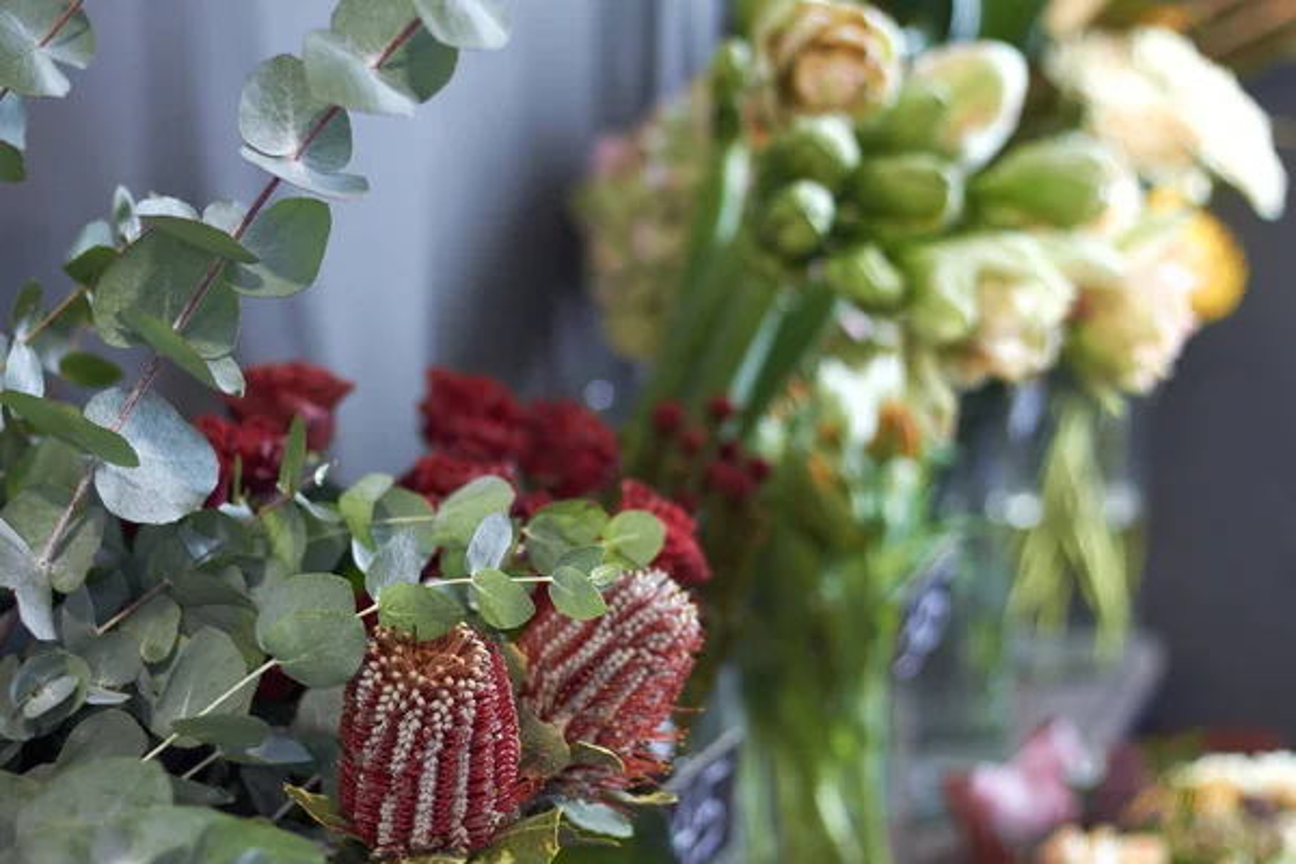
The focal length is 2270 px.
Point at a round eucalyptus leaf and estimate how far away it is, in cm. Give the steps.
Position in the image: (160, 461)
Edges: (113, 389), (184, 515)
Size in the image = √((184 - 113)² + (515 - 389)²) = 145 px
Real size ≈ 5.1 cm
Distance from the camera = focal length × real size / size in the image = 2270 × 5.1 / 145 = 79.8 cm
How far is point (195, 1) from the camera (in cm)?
118.4
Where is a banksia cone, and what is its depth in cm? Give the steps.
Position in the image: (430, 746)
Edges: (424, 852), (435, 640)
Size in the image = √((435 - 424)² + (852 - 640)²) = 212 px
Real size ≈ 7.3 cm
Distance from the camera = focal length × real size / size in the image = 2270 × 7.3 / 212 = 78.2 cm
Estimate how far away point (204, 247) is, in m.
0.784
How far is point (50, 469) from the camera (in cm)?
91.4
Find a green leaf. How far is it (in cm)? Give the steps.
Position in the image: (93, 795)
Edges: (18, 819), (165, 774)
Size in the image = √((165 - 18)² + (819 - 774)²) = 154 px
Real size ≈ 4.9 cm
Distance from the camera = focal length × real size / size in the image = 2270 × 4.9 / 154 = 72.2 cm
